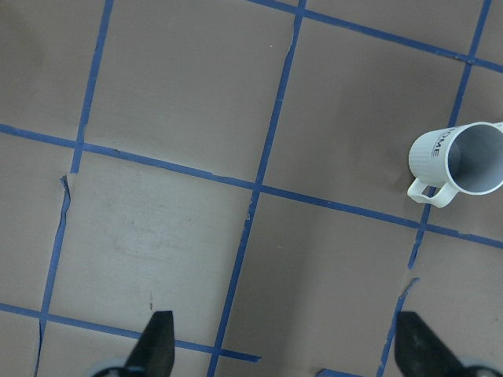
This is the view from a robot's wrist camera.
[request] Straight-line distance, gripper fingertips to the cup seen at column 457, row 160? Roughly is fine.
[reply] 446 mm
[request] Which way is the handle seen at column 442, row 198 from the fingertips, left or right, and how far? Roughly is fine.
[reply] right 209 mm
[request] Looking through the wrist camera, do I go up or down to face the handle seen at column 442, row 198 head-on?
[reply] up
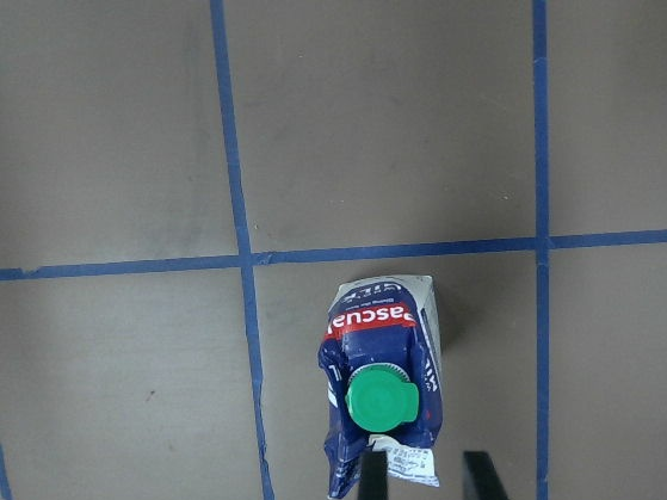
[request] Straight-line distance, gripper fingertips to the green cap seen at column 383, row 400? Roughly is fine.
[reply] 106 mm
